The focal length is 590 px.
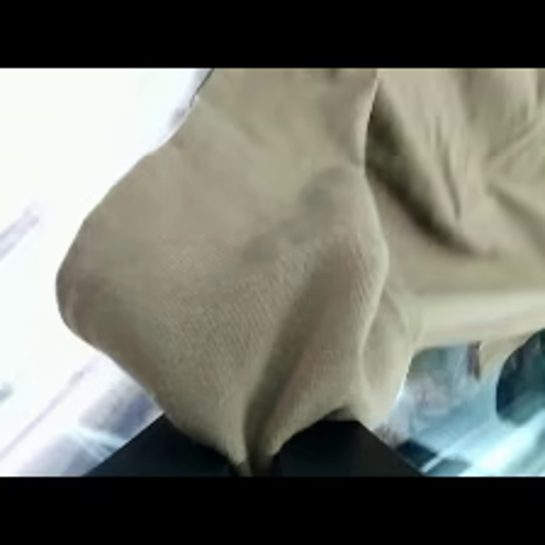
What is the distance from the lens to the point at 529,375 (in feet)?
2.361

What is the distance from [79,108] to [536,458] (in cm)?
76.2

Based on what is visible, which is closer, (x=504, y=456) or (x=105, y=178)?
(x=105, y=178)

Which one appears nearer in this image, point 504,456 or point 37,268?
point 37,268

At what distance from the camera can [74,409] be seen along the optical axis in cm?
28.5

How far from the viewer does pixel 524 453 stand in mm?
746

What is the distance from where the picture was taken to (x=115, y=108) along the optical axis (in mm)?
262

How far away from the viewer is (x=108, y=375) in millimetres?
292

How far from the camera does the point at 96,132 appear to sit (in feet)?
0.849

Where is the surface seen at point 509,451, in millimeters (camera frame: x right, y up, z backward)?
(309, -206, -708)

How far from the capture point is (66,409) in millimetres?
282

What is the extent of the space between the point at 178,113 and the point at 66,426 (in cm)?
16.2

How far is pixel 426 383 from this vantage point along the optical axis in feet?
1.801

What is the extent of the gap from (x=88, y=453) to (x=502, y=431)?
1.824ft

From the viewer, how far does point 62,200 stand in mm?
256

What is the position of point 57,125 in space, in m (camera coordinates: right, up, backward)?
(-0.084, 0.067, -0.248)

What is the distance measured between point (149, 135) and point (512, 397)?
595 millimetres

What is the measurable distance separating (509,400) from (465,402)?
11.0 cm

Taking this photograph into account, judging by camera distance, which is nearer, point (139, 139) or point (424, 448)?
point (139, 139)

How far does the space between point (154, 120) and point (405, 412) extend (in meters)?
0.375

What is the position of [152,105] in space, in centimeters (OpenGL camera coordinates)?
(-4.8, 8.2, -27.3)
